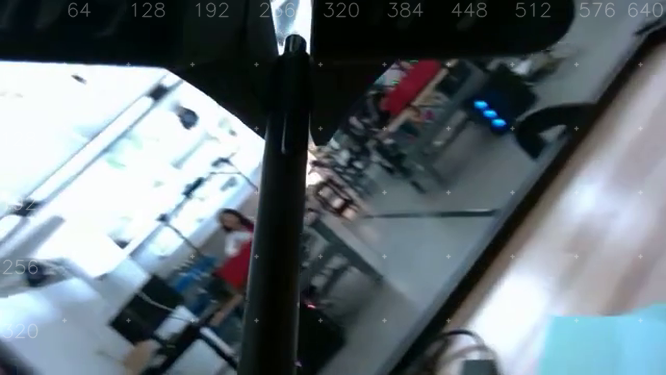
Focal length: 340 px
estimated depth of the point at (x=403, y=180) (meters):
3.5
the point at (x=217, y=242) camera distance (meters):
3.4
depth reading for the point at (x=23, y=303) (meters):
2.9
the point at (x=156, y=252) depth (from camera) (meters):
3.3
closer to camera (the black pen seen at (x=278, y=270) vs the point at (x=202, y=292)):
black pen seen at (x=278, y=270)
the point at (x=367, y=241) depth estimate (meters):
3.2
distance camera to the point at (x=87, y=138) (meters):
3.1
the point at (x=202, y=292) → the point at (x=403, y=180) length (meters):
2.2
